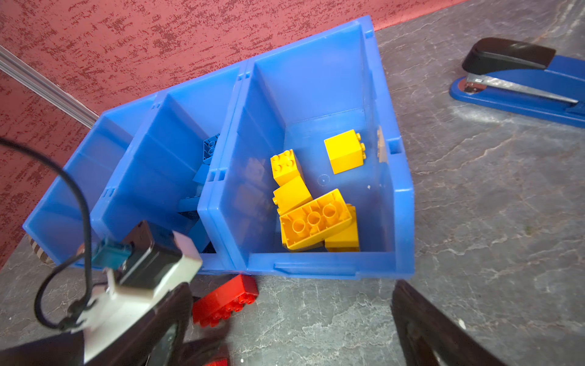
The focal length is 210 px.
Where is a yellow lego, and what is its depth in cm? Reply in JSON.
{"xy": [346, 149], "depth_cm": 24.6}
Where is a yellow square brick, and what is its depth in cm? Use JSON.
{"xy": [344, 242], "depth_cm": 19.4}
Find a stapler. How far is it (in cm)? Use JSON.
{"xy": [529, 81], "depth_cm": 20.7}
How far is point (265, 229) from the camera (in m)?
0.233
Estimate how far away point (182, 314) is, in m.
0.089
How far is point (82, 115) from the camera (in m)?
0.660
